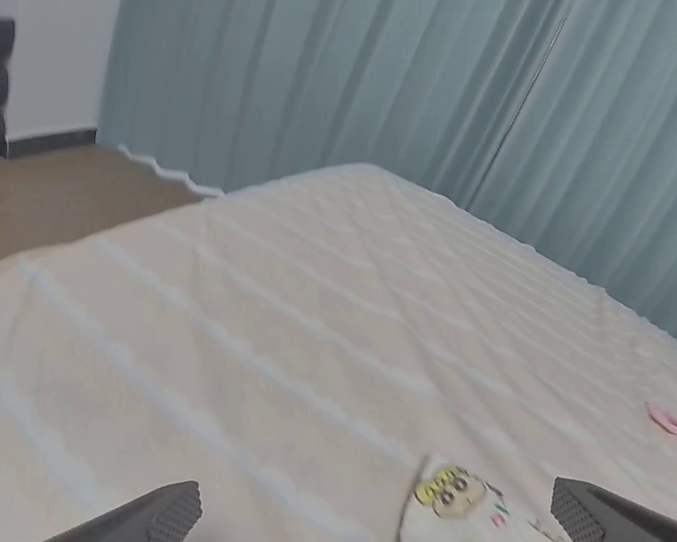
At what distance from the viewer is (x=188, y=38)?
130.9 centimetres

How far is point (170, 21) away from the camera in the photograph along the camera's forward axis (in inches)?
51.27

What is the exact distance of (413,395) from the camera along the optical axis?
0.300 meters

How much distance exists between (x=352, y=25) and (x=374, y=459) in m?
1.299

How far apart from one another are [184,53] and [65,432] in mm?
1568

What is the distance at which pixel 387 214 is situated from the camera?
703 mm

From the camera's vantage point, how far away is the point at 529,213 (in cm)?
115.4

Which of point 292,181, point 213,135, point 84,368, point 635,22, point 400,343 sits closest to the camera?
point 84,368

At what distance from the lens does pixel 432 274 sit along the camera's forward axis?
53.6cm

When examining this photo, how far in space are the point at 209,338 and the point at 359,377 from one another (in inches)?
4.89

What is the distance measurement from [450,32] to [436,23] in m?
0.052

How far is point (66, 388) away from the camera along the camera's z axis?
200 mm

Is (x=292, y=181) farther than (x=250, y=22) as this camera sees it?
No

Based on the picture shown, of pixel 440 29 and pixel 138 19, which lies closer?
pixel 440 29

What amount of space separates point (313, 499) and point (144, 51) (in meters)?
1.783

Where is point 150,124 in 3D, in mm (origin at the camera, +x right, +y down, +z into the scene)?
(-821, -637, 1505)

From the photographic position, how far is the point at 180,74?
137.7cm

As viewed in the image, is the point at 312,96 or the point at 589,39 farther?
the point at 312,96

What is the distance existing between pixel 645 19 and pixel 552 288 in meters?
0.961

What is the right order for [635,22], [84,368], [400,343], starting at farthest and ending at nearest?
[635,22] > [400,343] > [84,368]

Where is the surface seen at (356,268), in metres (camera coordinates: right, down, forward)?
(0.022, -0.003, 0.467)

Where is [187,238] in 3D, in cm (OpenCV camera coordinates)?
(-16.5, -3.6, 39.8)

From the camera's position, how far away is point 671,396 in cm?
48.1
